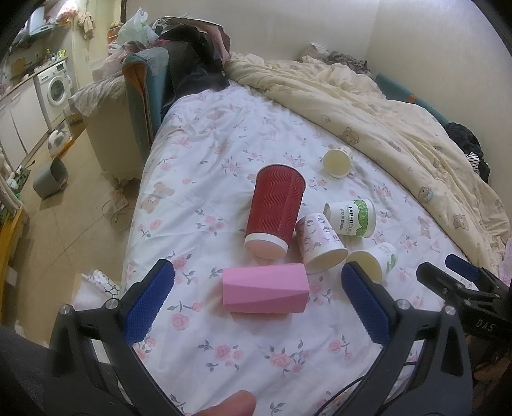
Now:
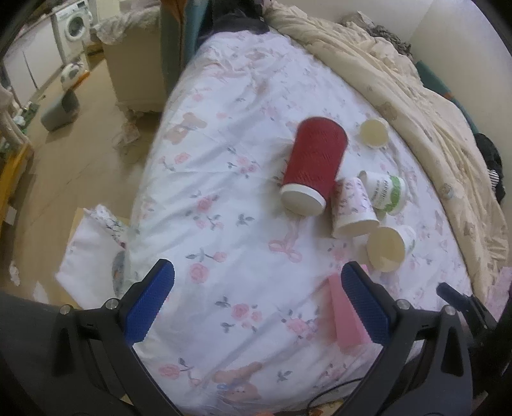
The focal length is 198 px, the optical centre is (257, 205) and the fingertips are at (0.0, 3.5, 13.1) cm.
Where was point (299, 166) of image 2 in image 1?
[258, 216]
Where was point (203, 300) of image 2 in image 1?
[186, 345]
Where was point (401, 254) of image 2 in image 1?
[378, 273]
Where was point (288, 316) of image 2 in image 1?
[270, 353]
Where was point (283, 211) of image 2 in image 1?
[252, 259]
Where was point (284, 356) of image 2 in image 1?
[273, 389]
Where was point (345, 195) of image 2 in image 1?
[307, 232]
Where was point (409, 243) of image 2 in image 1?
[387, 259]
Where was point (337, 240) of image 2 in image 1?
[311, 275]
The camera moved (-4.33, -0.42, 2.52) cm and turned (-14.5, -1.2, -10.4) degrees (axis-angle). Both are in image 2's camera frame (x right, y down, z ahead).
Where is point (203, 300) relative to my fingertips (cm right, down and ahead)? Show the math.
Match in image 1: (186, 345)
Lens distortion: too large to triangulate
Estimated depth ≈ 17.8 cm
Right of the camera ≈ -5.4 cm
Down from the camera ≈ 9.7 cm
Offset = (right, down, depth) - fingertips = (-5.4, 9.7, 17.8) - (0.0, 3.5, 13.1) = (-5.4, 6.2, 4.7) cm
Would the fingertips close on that exact spot? no
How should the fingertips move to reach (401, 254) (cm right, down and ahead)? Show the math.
Match in image 1: (378, 273)
Lens distortion: too large to triangulate
Estimated depth ≈ 21.6 cm
Right of the camera ≈ 20.2 cm
Down from the camera ≈ 6.8 cm
Offset = (right, down, depth) - fingertips = (20.2, 6.8, 21.6) - (0.0, 3.5, 13.1) = (20.2, 3.3, 8.5) cm
Would the fingertips close on that exact spot? no
